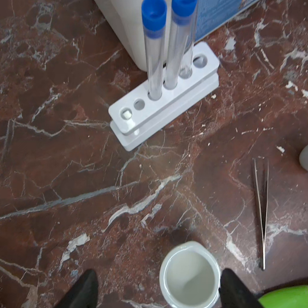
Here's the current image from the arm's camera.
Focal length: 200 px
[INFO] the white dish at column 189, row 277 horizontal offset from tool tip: Right by 4.1 cm.
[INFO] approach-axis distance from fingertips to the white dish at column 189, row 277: 10.7 cm.
